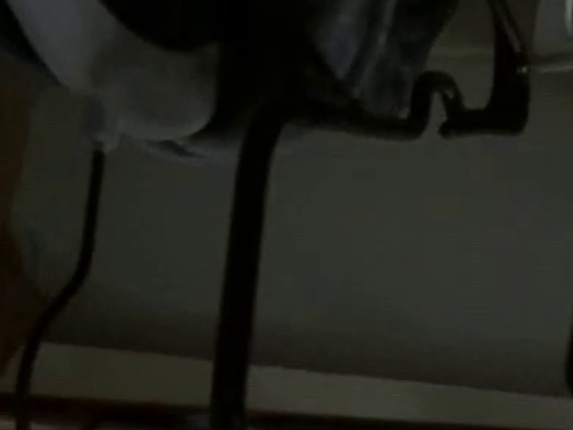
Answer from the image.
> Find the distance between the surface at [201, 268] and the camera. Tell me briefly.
About 122 cm from the camera.
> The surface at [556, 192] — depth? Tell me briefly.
123 cm or so.
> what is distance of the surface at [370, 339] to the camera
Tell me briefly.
About 119 cm from the camera.
